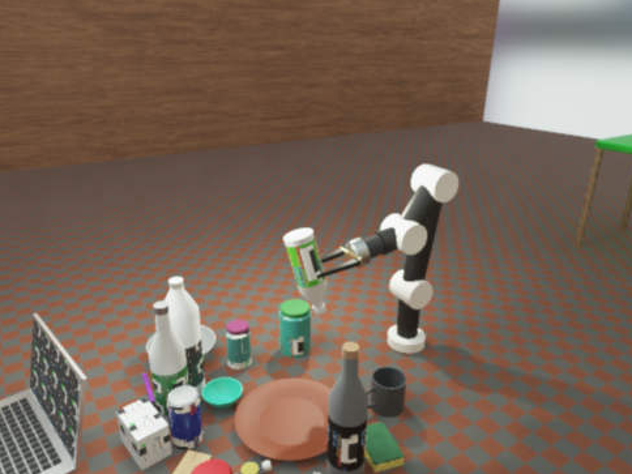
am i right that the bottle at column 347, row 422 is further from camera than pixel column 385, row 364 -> no
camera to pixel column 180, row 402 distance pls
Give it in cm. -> Estimated at 98.4 centimetres.
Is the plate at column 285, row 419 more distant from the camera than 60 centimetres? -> yes
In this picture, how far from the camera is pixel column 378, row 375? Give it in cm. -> Depth: 116.6 centimetres.
